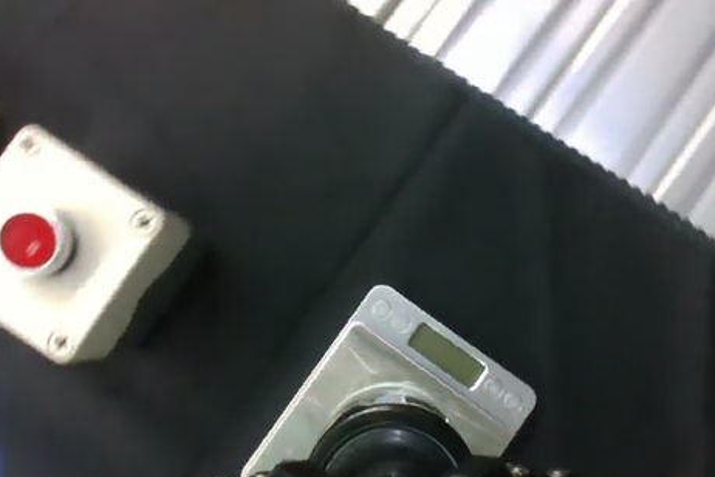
Depth-wise, which is further back, the base plate or the red button?
The base plate
width of the red button?
2.3 cm
Distance of the red button at column 48, row 254 relative to the base plate at column 429, row 355?
18.7 cm
